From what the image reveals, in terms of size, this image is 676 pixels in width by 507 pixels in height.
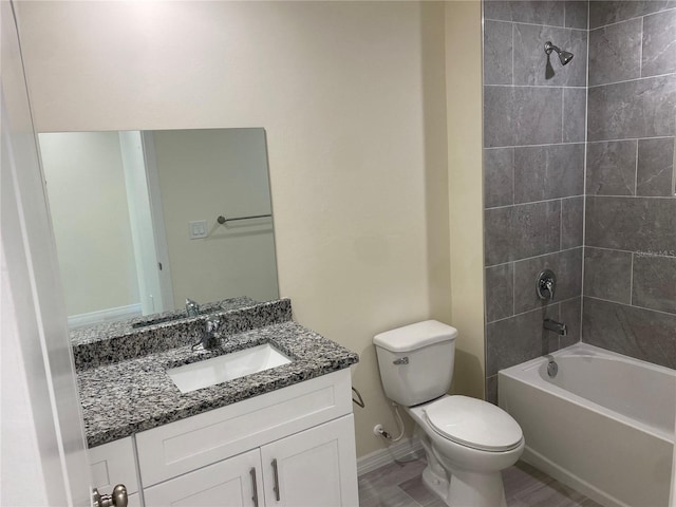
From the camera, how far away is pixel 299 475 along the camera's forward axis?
1.81m

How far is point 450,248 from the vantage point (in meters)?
2.77

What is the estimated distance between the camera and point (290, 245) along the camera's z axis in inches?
89.6

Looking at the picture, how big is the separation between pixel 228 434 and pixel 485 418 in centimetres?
119

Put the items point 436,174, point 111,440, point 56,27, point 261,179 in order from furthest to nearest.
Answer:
1. point 436,174
2. point 261,179
3. point 56,27
4. point 111,440

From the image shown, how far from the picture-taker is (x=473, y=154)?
2537mm

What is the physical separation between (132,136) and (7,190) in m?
1.63

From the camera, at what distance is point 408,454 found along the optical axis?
2.78 meters

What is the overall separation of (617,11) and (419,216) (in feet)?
4.82

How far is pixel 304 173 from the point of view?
227 cm

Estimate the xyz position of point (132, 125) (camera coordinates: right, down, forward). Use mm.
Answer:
(-759, -474, 1886)

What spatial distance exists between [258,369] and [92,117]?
3.68 feet

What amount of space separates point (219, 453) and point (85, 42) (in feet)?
4.79

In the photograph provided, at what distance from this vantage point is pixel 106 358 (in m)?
1.91

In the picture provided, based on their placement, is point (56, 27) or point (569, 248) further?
point (569, 248)

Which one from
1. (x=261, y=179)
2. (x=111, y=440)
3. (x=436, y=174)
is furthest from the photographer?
(x=436, y=174)

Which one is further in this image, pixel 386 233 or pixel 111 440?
pixel 386 233

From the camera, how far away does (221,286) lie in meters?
2.16

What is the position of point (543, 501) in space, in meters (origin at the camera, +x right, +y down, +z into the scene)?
(0.96, 1.16, 2.39)

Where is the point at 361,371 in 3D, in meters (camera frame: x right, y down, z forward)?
(0.12, 0.59, 2.58)

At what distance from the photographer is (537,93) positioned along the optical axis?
2621mm

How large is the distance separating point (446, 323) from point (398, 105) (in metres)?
1.21

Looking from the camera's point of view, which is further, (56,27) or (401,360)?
(401,360)
